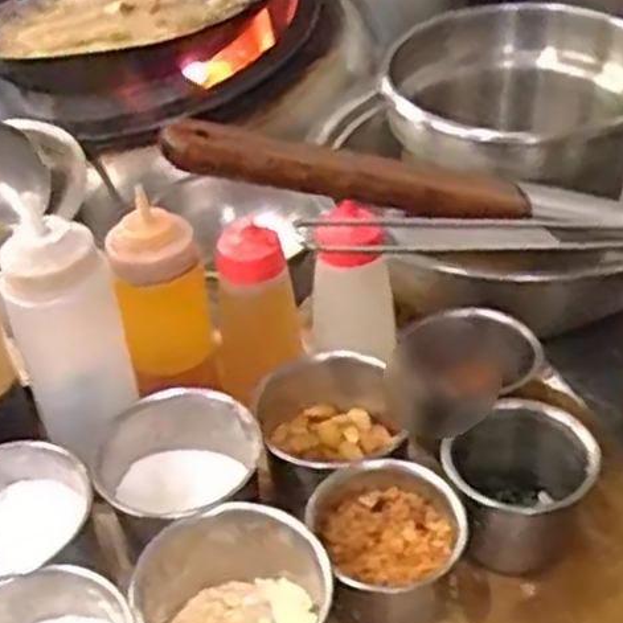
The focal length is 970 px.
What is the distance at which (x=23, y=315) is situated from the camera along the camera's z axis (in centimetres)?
65.6

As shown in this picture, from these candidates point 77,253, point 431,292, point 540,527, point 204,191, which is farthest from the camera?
point 204,191

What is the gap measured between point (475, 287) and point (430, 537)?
0.238 m

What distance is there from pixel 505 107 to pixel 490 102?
0.73 inches

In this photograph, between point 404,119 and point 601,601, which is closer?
point 601,601

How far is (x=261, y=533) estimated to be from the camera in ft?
2.111

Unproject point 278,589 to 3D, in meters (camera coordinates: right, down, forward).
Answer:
(-0.023, 0.193, 0.663)

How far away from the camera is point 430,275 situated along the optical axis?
0.787 meters

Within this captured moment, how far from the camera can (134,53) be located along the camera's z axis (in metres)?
1.065

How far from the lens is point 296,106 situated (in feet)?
3.791

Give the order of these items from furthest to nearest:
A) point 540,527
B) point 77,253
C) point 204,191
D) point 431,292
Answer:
point 204,191 > point 431,292 > point 540,527 > point 77,253

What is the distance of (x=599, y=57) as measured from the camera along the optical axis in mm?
892

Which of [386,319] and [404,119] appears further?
[404,119]

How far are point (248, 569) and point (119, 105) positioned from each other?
25.23 inches

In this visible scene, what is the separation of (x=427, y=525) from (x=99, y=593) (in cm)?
22.0

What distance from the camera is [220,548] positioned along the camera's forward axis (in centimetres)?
64.5

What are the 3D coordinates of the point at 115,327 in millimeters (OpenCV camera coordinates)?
(-142, 12, 690)

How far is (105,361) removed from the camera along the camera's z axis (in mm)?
718

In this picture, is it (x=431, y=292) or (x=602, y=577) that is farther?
(x=431, y=292)

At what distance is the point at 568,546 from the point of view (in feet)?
2.283

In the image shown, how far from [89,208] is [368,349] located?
511 mm

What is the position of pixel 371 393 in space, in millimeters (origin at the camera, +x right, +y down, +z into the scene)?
(46, 66, 773)

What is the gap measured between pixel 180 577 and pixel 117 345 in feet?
0.577
